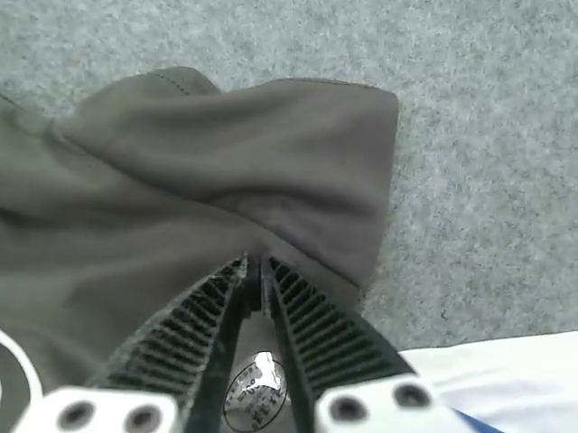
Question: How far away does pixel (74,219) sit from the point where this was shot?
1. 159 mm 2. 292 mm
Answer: 1. 159 mm

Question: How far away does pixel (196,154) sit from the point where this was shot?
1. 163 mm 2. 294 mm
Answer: 1. 163 mm

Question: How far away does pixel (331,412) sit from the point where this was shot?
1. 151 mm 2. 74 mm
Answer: 2. 74 mm

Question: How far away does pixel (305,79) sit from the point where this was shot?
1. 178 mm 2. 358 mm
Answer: 1. 178 mm

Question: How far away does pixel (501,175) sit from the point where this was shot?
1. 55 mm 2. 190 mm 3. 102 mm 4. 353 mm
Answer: 2. 190 mm

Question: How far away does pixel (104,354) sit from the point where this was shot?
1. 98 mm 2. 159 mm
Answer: 2. 159 mm

